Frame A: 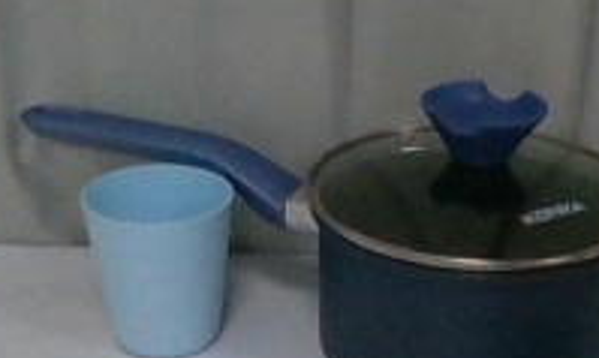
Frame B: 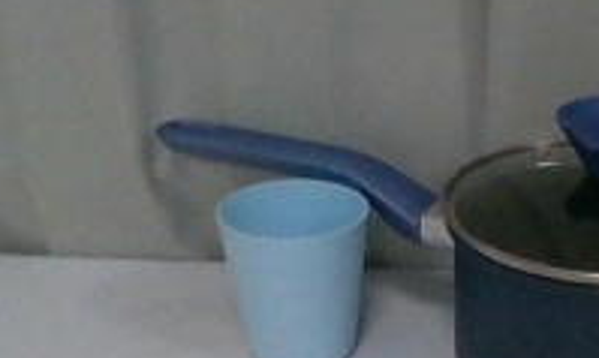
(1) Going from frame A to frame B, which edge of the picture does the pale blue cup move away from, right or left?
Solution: left
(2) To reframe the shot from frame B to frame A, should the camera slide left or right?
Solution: right
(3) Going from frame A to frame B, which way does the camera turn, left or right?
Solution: left
